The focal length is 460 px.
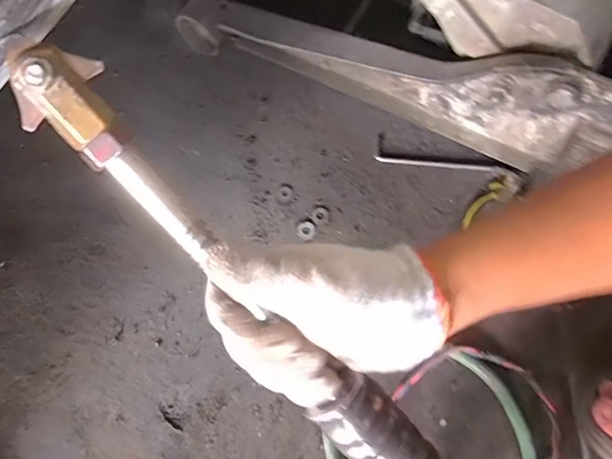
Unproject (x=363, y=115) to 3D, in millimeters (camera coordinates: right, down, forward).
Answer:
(85, -172, 698)

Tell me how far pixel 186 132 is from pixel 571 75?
50.1cm

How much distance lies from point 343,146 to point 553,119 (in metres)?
0.269

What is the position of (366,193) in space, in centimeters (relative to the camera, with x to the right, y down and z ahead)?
(8.5, -5.1, 65.9)

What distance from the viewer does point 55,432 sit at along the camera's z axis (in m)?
0.570

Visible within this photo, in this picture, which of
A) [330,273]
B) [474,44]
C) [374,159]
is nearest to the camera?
[330,273]

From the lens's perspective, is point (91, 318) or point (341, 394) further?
point (91, 318)

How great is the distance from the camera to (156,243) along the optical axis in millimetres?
638

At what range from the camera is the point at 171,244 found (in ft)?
2.093

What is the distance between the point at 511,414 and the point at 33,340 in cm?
61.3

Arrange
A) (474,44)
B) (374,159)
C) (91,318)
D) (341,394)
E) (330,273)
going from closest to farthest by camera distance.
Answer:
(330,273) < (341,394) < (474,44) < (91,318) < (374,159)

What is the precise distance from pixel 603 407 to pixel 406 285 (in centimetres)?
41.9

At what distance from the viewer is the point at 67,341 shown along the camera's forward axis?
608mm

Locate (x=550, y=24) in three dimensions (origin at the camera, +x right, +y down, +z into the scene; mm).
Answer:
(250, -210, 482)

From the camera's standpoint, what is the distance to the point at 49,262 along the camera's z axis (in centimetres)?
64.3

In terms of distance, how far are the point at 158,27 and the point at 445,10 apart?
0.482 meters

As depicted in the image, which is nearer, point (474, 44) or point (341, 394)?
point (341, 394)

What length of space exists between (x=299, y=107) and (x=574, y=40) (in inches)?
14.25

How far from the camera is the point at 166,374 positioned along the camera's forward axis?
0.590 m

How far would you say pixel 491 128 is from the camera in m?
0.631

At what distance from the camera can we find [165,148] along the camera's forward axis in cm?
68.4

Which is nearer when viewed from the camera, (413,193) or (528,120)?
(528,120)

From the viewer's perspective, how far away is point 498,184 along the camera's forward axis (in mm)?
636
